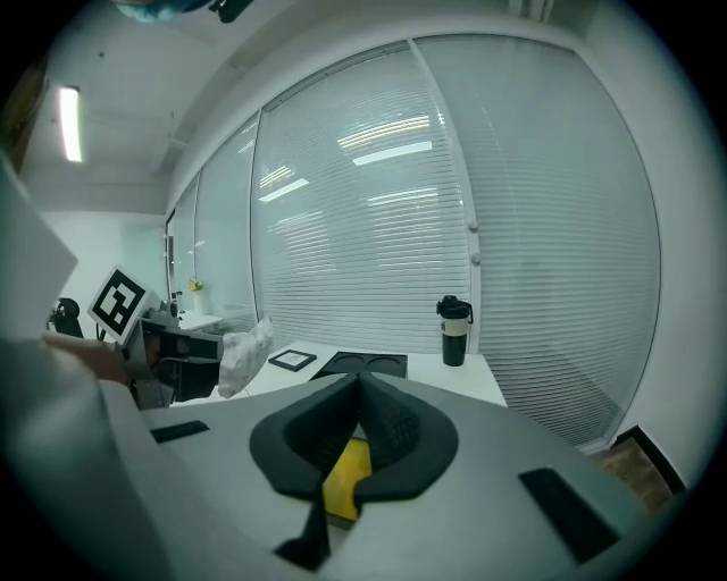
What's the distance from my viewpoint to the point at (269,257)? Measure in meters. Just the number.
0.830

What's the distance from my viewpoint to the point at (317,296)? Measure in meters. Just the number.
0.734

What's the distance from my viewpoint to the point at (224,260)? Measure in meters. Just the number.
1.023

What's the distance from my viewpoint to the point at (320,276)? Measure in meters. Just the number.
0.717

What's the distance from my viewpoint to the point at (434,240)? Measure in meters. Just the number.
0.537

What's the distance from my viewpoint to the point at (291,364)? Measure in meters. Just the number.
0.525

